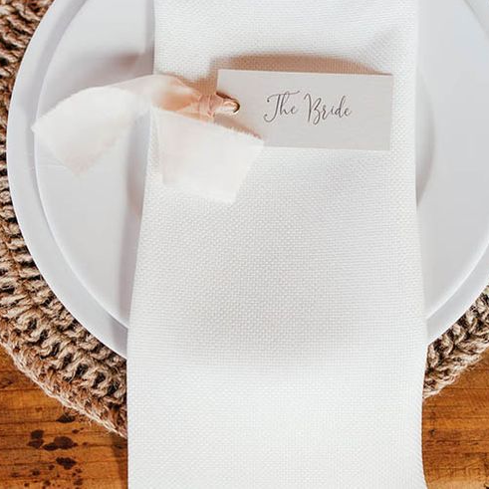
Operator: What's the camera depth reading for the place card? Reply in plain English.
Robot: 19.3 inches.
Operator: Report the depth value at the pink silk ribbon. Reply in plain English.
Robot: The camera is 19.3 inches from the pink silk ribbon.
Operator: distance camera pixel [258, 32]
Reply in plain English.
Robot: About 19.9 inches.
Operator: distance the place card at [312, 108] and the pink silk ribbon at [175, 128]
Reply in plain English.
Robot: approx 2.5 inches
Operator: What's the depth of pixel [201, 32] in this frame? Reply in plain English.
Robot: Maybe 20.0 inches.
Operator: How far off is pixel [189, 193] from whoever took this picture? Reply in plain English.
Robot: 19.4 inches.
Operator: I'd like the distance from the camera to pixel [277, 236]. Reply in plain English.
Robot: Pixel [277, 236] sits about 19.2 inches away.
